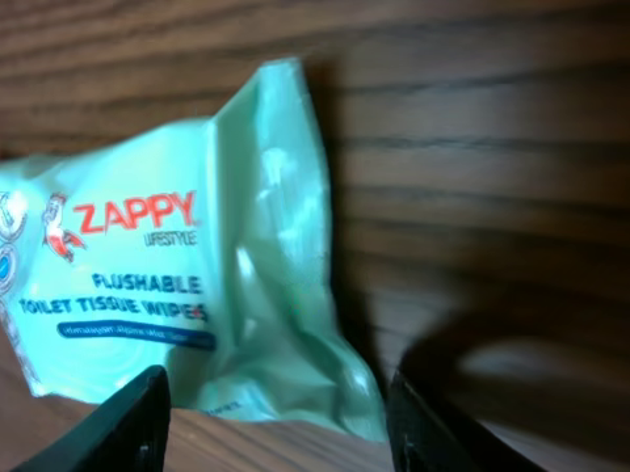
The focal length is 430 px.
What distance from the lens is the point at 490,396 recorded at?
0.294ft

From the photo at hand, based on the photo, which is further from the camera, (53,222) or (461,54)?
(53,222)

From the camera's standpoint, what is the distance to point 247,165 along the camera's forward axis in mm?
85

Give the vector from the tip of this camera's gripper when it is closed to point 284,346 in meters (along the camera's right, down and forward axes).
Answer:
(0.002, -0.010, -0.002)

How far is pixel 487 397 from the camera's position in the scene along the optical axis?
9.0 cm

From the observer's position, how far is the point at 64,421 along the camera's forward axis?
0.181 m

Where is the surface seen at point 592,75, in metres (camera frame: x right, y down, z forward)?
(0.040, -0.024, 0.066)

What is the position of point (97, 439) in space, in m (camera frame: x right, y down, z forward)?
(-0.032, 0.030, 0.059)

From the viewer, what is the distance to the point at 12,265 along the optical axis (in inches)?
4.43

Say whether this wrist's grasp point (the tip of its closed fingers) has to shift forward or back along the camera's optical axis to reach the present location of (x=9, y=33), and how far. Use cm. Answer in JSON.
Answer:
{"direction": "forward", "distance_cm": 1.9}

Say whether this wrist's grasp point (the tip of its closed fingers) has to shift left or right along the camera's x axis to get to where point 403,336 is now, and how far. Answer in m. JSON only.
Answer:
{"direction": "right", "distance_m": 0.027}

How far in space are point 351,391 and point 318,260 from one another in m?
0.031

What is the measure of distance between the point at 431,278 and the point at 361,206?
0.020 m

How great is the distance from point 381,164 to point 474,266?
0.026 metres

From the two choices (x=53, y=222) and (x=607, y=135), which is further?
(x=53, y=222)

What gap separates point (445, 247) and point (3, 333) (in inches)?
7.68

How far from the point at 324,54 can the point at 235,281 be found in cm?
4.9

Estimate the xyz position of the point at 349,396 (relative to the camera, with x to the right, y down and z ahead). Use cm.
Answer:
(0.8, 3.6, 9.5)

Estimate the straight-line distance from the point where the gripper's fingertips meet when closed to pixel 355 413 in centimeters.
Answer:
1.8

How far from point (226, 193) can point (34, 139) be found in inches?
3.27

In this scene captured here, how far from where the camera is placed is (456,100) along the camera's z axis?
0.073 m

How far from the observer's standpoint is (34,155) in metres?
0.121

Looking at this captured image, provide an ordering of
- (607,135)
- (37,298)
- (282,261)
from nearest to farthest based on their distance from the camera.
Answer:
(607,135) → (282,261) → (37,298)

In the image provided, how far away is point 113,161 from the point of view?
3.68 inches

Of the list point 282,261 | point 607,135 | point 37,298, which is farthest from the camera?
point 37,298

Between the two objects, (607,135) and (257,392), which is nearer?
(607,135)

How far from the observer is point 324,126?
85 millimetres
